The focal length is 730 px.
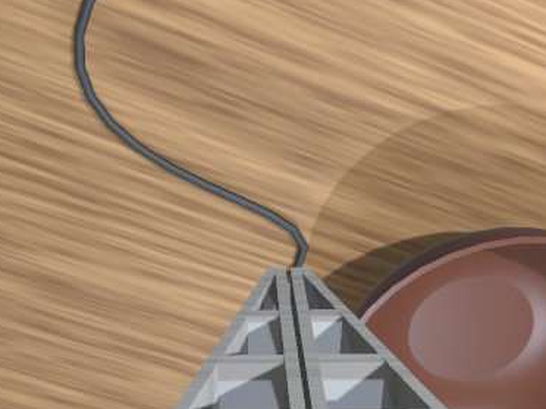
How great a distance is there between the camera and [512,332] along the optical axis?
0.388 meters

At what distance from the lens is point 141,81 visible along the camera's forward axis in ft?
1.061

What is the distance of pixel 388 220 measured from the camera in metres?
0.360

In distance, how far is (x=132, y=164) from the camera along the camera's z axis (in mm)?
340

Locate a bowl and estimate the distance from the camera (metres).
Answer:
[537, 351], 0.392 metres

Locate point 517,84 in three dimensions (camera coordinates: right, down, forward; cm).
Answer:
(11.0, -5.4, 33.5)

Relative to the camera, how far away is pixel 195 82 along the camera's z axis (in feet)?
1.068

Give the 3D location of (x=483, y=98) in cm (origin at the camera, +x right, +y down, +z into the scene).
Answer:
(9.6, -4.8, 33.7)

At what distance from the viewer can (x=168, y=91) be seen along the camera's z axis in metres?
0.326

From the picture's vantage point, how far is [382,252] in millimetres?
368

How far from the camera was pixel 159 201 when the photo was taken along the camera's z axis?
34.8 cm
